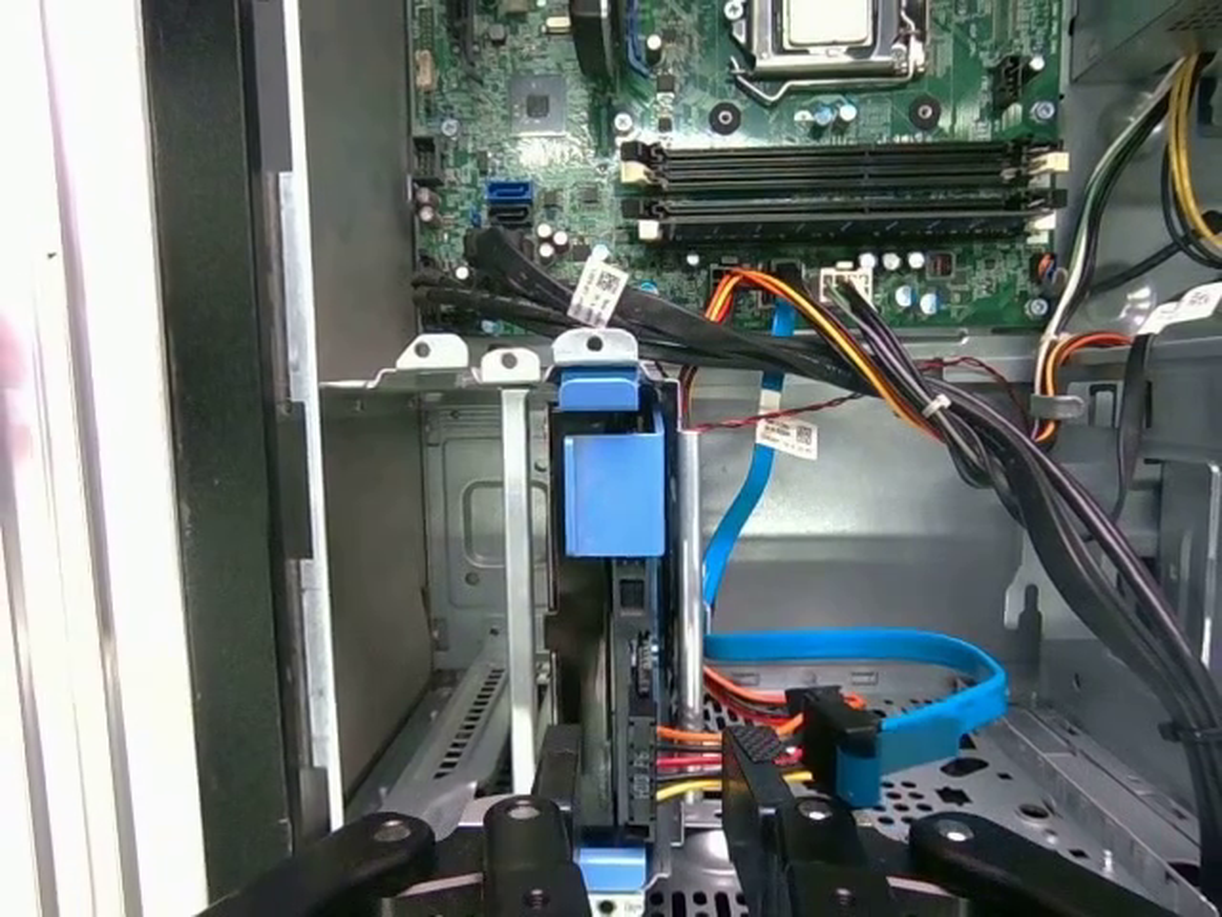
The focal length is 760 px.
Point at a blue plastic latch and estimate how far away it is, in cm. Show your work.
Position in the image: (608, 386)
Opposite edges: (560, 389), (638, 389)
Apparent size = 638 − 560 = 78 px
Physical size ≈ 1.6 cm
Distance from the camera = focal length × physical size / apparent size = 760 × 1.6 / 78 = 15.6 cm
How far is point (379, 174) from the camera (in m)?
0.25
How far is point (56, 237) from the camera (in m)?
0.32
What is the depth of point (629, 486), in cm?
16.0
